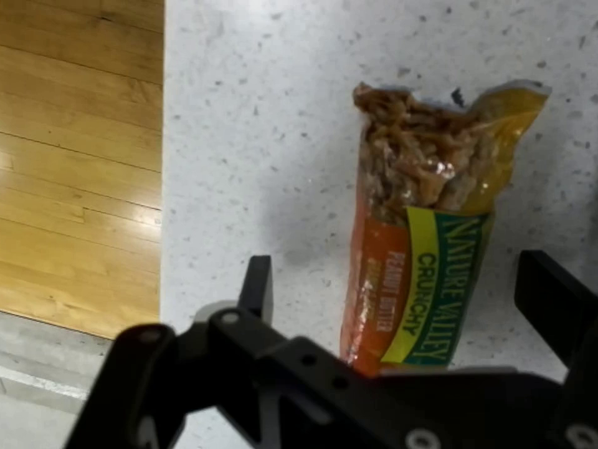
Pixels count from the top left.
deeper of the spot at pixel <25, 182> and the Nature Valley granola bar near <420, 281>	The spot at pixel <25, 182>.
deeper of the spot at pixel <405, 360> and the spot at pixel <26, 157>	The spot at pixel <26, 157>.
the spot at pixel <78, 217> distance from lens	137.5 centimetres.
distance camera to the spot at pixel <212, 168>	16.4 centimetres.
